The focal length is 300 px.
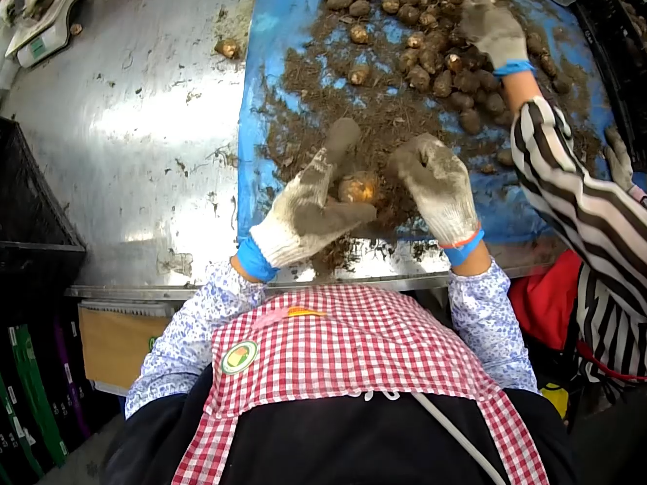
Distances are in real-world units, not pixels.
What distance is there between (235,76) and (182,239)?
0.323m

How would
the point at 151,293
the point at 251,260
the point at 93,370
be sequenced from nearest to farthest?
1. the point at 251,260
2. the point at 151,293
3. the point at 93,370

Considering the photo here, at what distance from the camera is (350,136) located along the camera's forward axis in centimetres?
28.5

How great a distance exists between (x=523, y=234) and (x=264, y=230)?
0.487m

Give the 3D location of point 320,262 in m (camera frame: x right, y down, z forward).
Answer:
(-0.004, 0.032, 0.490)

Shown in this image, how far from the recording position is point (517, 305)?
526 millimetres

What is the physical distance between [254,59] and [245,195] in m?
0.277

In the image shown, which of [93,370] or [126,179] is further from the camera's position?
[93,370]

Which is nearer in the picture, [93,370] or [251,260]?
[251,260]

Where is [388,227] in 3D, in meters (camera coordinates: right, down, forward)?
(0.104, -0.024, 0.472)

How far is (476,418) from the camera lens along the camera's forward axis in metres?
0.174

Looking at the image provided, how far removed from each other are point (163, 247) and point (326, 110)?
0.383 m

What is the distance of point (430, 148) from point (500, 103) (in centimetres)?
32.4

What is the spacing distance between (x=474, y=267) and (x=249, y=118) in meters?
0.431

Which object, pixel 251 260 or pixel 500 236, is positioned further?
pixel 500 236

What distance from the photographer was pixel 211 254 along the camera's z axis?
494 millimetres

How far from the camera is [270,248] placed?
29.6cm

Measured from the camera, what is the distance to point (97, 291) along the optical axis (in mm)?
477

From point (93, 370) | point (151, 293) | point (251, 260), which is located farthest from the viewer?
point (93, 370)

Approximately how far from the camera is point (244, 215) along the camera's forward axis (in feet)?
1.626

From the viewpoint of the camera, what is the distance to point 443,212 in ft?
0.926

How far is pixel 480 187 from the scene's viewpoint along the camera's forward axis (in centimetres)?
48.9

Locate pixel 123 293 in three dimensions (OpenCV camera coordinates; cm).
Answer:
(-38.3, 9.8, 47.8)
